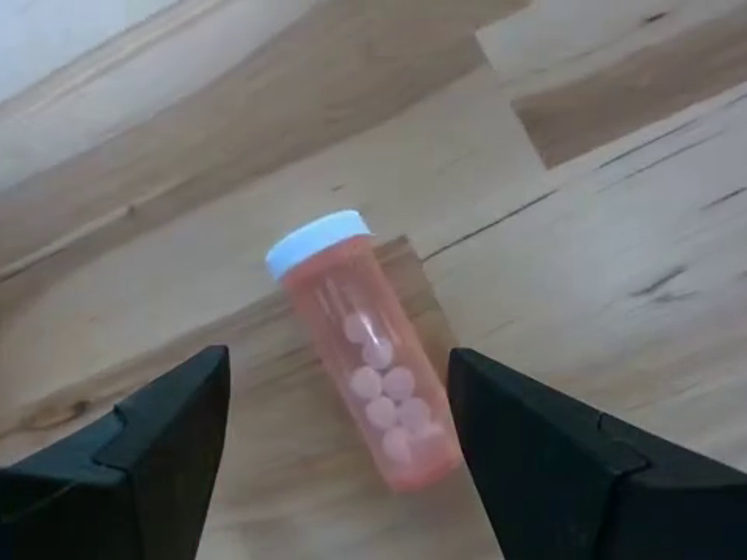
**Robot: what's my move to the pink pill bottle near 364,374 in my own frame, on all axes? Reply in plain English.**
The move is 0.5 cm right, 0.6 cm down and 1.0 cm forward.

